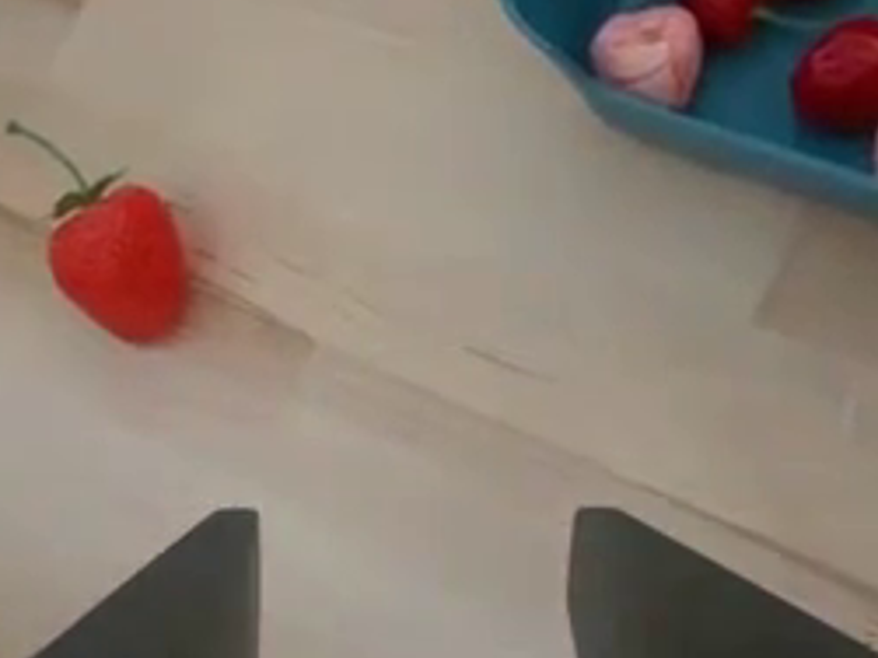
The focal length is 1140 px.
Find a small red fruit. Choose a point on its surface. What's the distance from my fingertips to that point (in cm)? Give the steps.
Where the fingertips would meet: at (434, 545), depth ≈ 10.9 cm
Small red fruit: at (117, 250), depth ≈ 31.4 cm
Ahead = object depth − fingertip depth = 31.4 − 10.9 = 20.5 cm
Right of the fingertips ≈ -6.8 cm
Down from the fingertips ≈ -4.6 cm
Total distance = √(ahead² + right² + down²) = √(20.5² + (-6.8)² + (-4.6)²) = 22.1 cm
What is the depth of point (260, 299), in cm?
32.7
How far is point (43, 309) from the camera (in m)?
0.358
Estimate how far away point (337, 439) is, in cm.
30.5
